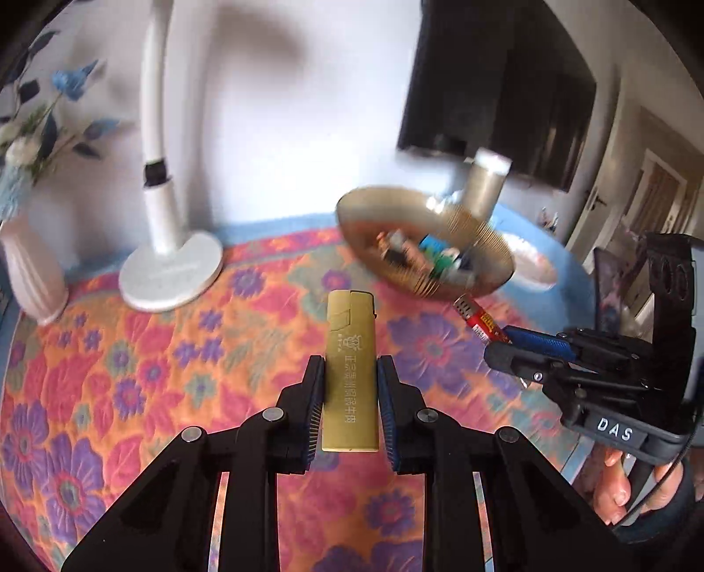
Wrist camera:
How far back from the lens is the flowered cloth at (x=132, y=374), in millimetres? It's 195 mm away.
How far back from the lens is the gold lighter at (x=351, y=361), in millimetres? It's 114 mm away.
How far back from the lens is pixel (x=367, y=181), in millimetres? It's 507 mm away.
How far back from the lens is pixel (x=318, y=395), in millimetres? It's 94 mm away.
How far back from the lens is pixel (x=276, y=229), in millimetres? It's 417 mm away.
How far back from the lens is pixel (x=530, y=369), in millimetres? It's 120 mm away.
